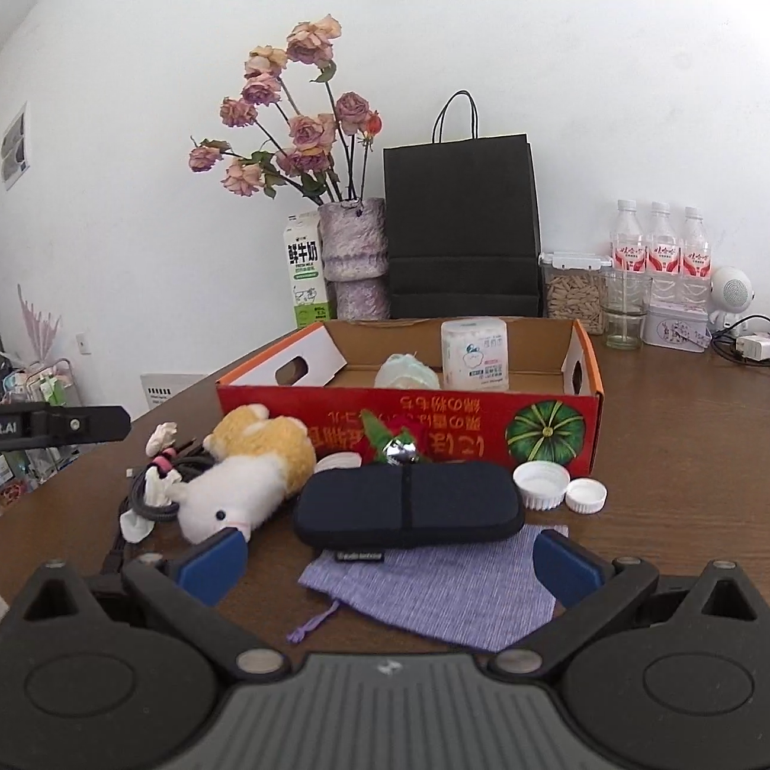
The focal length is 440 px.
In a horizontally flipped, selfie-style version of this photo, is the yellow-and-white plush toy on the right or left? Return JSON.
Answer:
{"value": "right"}
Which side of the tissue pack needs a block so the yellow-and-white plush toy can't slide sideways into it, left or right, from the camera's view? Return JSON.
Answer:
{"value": "left"}
